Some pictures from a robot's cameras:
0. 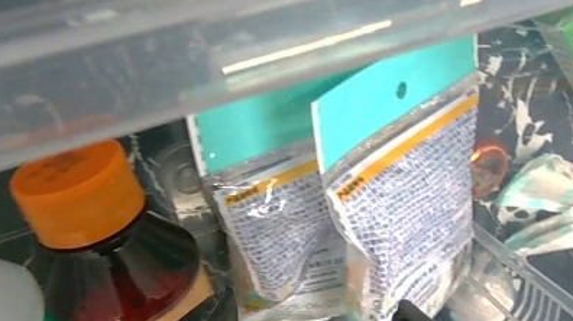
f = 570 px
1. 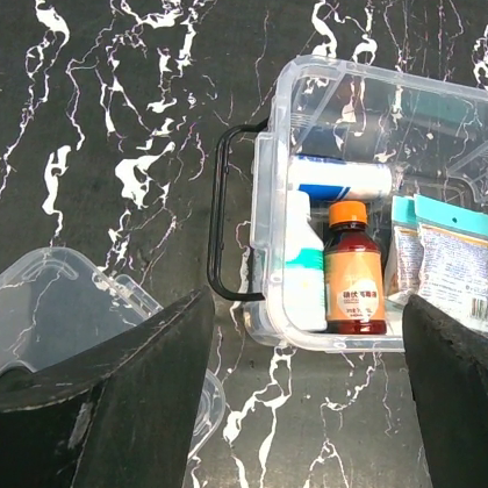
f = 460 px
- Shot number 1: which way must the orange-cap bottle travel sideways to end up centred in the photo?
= left
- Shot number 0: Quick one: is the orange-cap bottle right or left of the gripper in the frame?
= left
